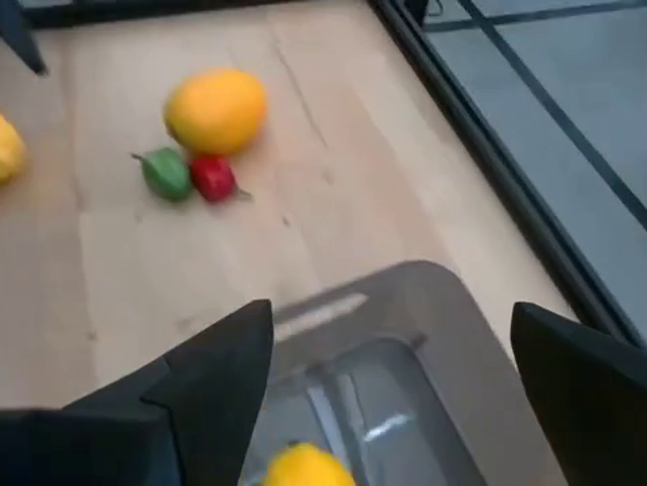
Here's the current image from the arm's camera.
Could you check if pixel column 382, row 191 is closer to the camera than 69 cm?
Yes.

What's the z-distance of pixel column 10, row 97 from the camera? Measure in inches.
About 14.2 in.

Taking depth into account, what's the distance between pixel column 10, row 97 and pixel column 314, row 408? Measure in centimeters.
About 33.8 cm.

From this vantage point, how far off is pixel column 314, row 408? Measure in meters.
About 0.252 m.

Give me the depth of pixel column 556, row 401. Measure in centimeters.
About 8.3 cm.

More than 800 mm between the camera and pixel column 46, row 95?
No.

